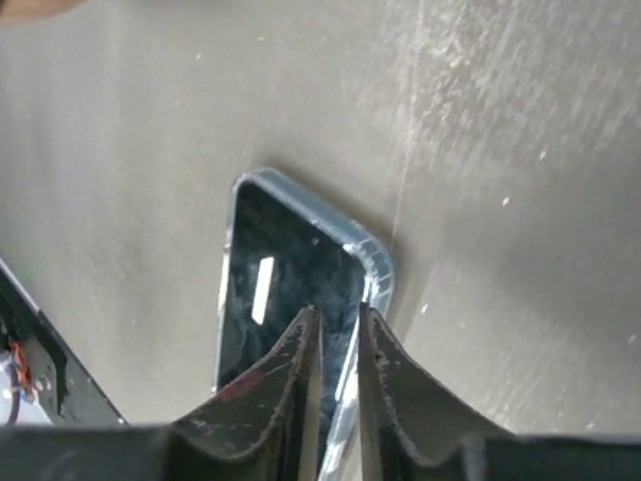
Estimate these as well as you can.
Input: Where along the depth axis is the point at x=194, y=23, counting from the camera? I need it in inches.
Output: Approximately 8.8 inches.
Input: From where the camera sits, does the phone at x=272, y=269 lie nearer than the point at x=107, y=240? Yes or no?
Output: yes
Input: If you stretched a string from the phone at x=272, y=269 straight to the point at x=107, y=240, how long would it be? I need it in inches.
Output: 6.4 inches or so.
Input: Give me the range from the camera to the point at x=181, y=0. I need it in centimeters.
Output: The depth is 22.4 centimeters.
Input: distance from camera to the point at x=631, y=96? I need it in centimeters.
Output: The camera is 12.1 centimeters from the point at x=631, y=96.
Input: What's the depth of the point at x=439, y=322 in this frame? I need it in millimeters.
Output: Looks like 179 millimeters.
